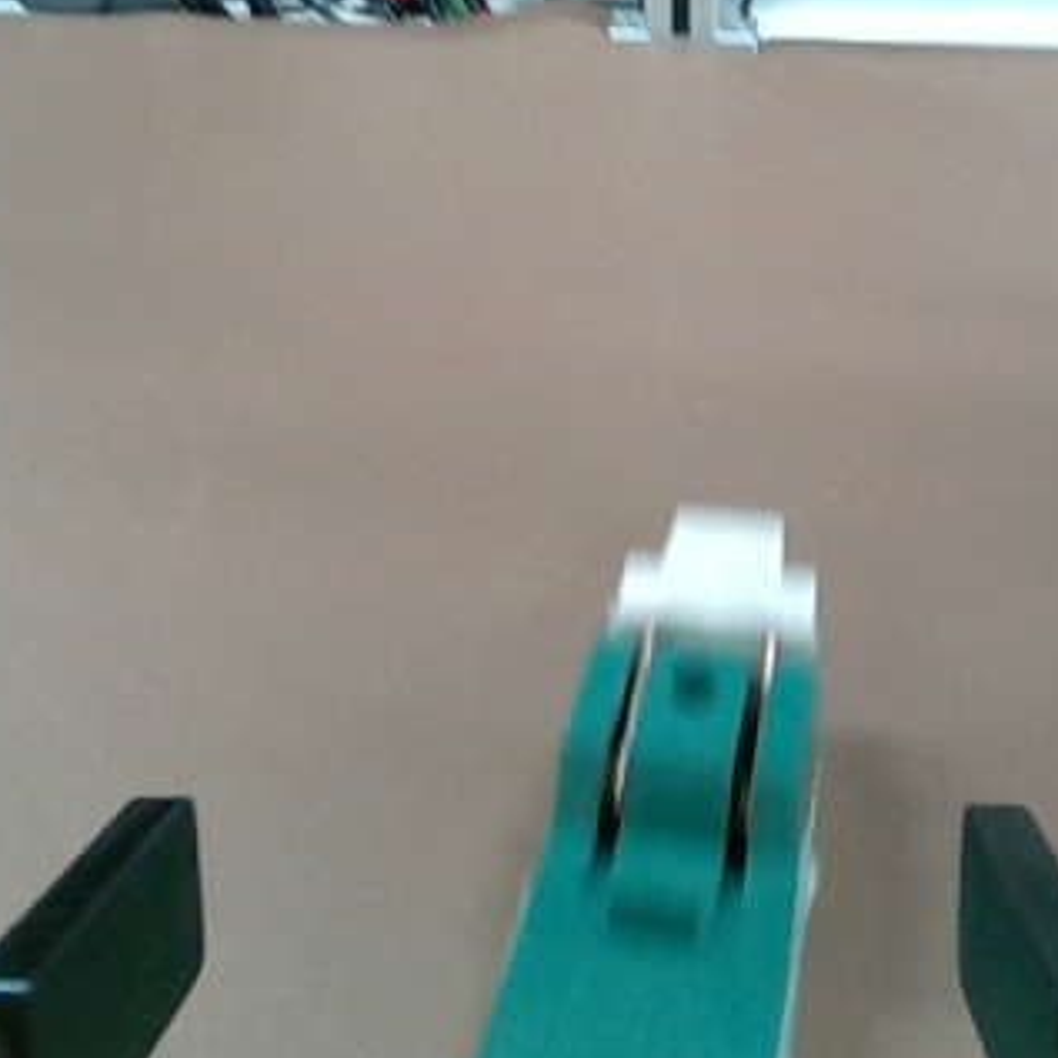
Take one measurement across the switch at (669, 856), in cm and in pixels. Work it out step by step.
Physical span ≈ 4.5 cm
Edges: (547, 833), (812, 884)
Span in the image = sqrt((812 - 547)^2 + (884 - 833)^2) = 270 px
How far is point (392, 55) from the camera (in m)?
0.688
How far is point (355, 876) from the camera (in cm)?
25.0
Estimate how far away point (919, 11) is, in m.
0.806
